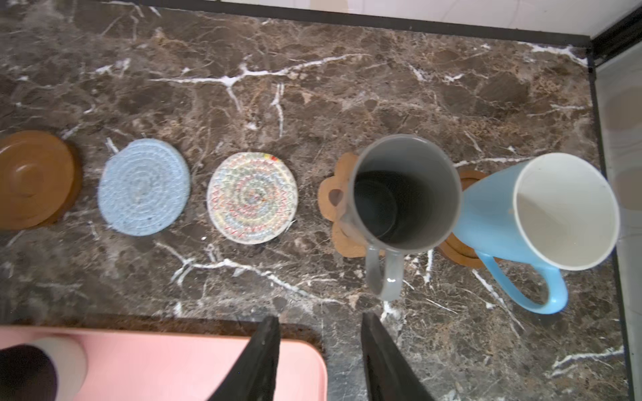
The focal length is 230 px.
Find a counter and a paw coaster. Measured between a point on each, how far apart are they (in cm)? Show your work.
Counter: pixel (313, 87), depth ≈ 29.8 cm
Paw coaster: pixel (347, 245), depth ≈ 26.6 cm
Gap in the image plane ≈ 19.3 cm
Depth gap = 29.8 − 26.6 = 3.2 cm
Distance = √(gap in the image plane² + depth gap²) = √(19.3² + 3.2²) = 19.6 cm
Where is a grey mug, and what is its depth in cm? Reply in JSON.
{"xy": [400, 194], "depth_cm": 25.1}
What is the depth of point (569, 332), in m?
0.27
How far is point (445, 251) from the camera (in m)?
0.26
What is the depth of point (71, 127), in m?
0.28
